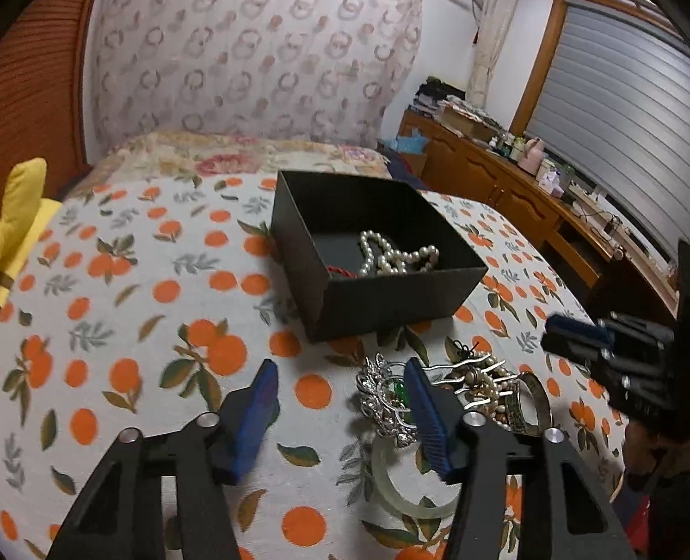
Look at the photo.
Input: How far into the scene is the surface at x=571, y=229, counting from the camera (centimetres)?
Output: 106 cm
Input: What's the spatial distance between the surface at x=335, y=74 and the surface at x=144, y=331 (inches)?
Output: 83 in
